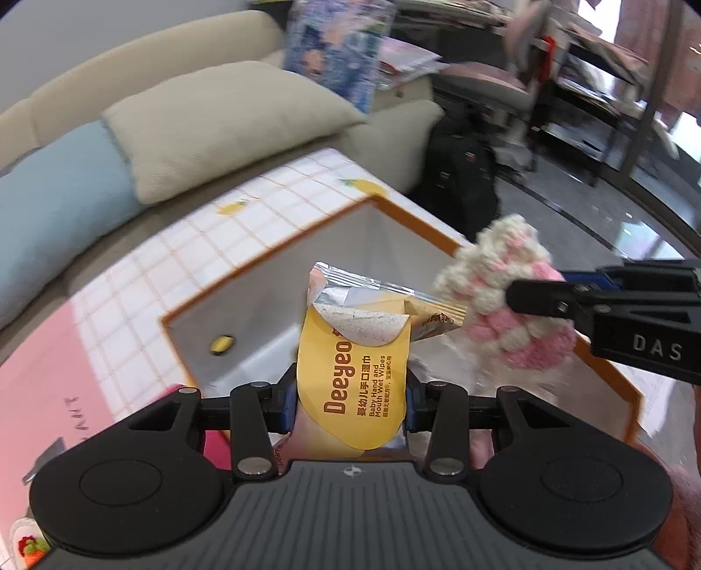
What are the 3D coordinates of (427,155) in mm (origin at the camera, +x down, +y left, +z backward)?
(-362, -194, -792)

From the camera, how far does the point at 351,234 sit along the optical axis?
31.0cm

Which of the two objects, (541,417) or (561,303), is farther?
(561,303)

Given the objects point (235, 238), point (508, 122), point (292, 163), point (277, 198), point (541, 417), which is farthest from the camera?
point (508, 122)

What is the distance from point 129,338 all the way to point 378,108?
726 mm

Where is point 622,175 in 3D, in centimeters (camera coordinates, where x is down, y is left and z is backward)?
(-68.6, -156.4, -132.3)

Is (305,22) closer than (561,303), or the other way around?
(561,303)

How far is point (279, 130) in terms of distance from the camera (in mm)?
495

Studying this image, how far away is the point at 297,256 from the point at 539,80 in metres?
1.416

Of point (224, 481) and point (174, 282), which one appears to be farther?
point (174, 282)

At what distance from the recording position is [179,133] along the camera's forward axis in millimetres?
422

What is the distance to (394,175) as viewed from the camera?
80.6 cm

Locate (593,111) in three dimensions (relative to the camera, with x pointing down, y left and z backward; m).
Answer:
(-0.919, -1.208, -1.119)

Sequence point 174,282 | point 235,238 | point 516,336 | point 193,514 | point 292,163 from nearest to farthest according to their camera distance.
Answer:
point 193,514
point 516,336
point 174,282
point 235,238
point 292,163

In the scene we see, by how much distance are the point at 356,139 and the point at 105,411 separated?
691mm

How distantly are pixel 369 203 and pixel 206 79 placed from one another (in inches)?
22.03

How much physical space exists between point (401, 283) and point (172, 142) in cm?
40.6

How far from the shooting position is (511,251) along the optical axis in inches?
6.36

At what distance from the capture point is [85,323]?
309 mm

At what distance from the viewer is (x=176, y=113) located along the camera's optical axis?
447 mm

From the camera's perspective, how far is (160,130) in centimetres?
42.1

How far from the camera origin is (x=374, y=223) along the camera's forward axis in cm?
31.6

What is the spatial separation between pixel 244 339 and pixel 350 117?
0.502 metres
